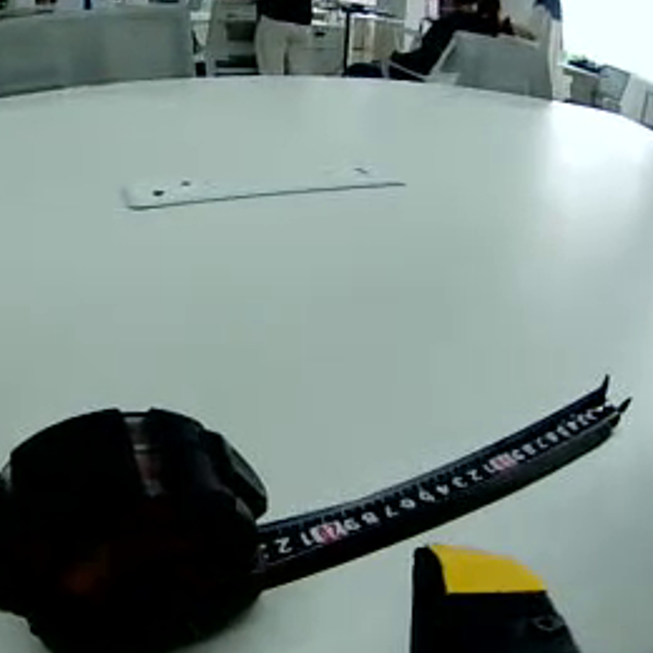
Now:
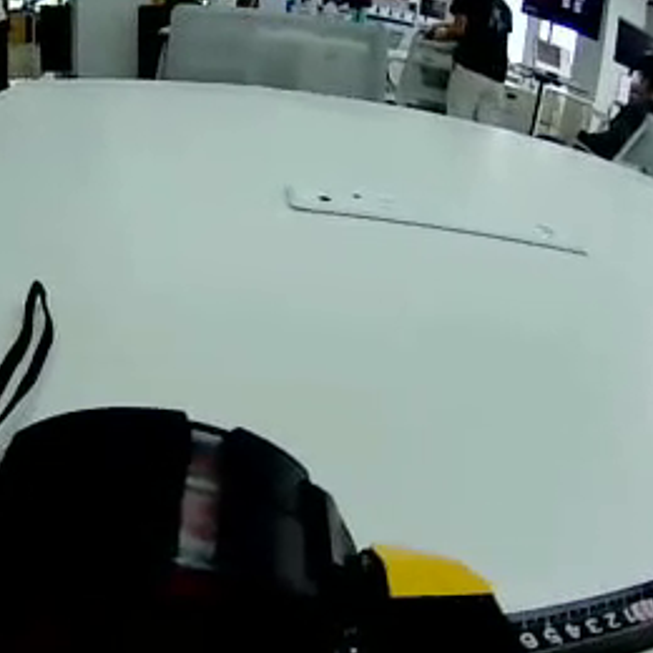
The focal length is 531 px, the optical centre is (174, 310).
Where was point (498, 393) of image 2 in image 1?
[344, 326]
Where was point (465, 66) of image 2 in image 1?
[271, 16]
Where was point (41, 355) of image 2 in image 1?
out of view
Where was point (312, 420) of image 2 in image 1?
[199, 387]
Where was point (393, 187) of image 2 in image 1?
[218, 163]
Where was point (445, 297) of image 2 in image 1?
[283, 256]
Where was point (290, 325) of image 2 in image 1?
[159, 314]
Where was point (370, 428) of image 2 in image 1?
[246, 381]
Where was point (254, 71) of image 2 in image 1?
[67, 71]
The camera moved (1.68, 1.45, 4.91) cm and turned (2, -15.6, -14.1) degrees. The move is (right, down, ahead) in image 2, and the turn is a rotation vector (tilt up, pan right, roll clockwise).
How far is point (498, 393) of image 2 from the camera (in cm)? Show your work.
Match in image 1: (344, 326)
Lens distortion: too large to triangulate
Depth ≈ 22.6 cm
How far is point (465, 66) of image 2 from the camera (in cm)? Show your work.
Match in image 1: (271, 16)
Lens distortion: too large to triangulate
Depth ≈ 231.0 cm
